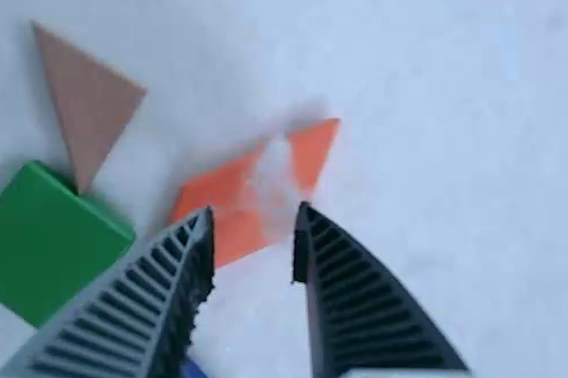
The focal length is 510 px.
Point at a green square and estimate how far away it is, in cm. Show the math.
Position in the image: (44, 240)
Endpoints: (0, 301), (82, 197)
Size in the image = sqrt((82 - 0)**2 + (301 - 197)**2) = 132 px
Real size ~ 3.4 cm
Distance = focal length * real size / size in the image = 510 * 3.4 / 132 = 13.1 cm
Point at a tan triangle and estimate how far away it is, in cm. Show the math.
Position in the image: (97, 101)
Endpoints: (56, 108), (138, 85)
Size in the image = sqrt((138 - 56)**2 + (108 - 85)**2) = 85 px
Real size ~ 2.2 cm
Distance = focal length * real size / size in the image = 510 * 2.2 / 85 = 13.2 cm
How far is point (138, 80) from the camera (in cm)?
14.5
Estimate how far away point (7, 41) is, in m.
0.141
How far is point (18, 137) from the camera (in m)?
0.142
